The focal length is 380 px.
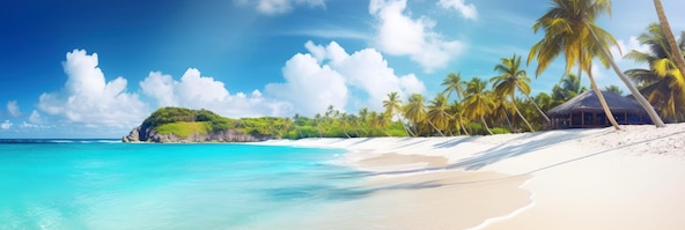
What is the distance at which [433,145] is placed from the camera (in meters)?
36.3

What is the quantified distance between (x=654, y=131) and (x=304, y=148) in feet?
164

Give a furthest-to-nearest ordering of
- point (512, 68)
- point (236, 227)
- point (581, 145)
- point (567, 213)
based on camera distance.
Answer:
point (512, 68), point (581, 145), point (236, 227), point (567, 213)

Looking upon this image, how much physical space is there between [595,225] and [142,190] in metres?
12.9

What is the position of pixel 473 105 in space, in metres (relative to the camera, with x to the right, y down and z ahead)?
(13.38, -0.93, 38.86)

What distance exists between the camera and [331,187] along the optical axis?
1169 cm

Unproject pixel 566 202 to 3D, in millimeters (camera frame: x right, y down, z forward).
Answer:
(3846, 1511, 6542)

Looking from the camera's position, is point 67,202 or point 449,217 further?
point 67,202

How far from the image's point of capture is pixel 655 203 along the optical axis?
18.8ft

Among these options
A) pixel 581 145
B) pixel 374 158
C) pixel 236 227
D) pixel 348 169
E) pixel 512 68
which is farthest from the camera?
pixel 512 68

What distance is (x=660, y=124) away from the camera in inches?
609

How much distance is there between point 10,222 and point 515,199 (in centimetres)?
1035

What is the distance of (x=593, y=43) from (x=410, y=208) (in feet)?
49.4

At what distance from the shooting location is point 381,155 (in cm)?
3225

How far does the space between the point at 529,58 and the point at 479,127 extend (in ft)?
112

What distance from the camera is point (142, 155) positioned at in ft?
138

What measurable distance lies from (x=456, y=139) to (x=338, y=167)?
60.8 ft

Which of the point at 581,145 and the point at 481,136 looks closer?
the point at 581,145

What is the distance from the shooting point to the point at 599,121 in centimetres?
2966

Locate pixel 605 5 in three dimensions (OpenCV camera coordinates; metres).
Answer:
(11.68, -4.87, 16.94)

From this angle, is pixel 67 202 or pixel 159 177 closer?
pixel 67 202

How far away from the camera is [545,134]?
23.4 meters

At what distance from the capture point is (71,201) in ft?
35.1
